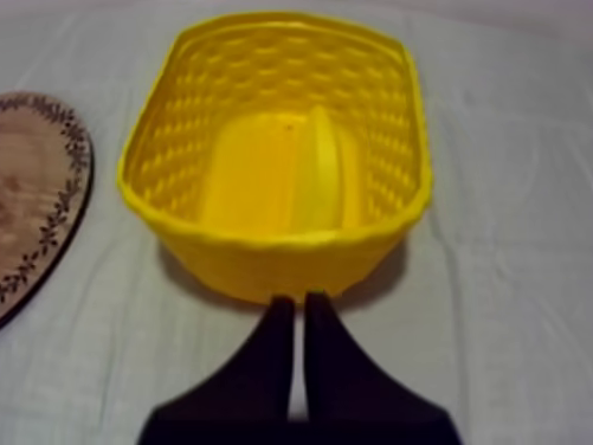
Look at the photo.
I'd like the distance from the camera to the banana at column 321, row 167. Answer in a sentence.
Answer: The banana at column 321, row 167 has a depth from the camera of 38.5 cm.
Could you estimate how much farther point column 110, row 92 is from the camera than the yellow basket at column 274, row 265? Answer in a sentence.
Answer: The depth of point column 110, row 92 exceeds that of the yellow basket at column 274, row 265 by 20.6 cm.
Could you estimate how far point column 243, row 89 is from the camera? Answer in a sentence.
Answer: The range from the camera to point column 243, row 89 is 39.3 cm.
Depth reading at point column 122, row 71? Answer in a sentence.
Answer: The z-distance from the camera to point column 122, row 71 is 46.9 cm.
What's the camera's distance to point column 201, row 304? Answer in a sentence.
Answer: In this image, the depth of point column 201, row 304 is roughly 31.5 cm.
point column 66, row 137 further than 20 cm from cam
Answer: yes
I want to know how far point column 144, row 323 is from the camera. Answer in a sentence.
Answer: As far as I can tell, point column 144, row 323 is 30.5 cm from the camera.
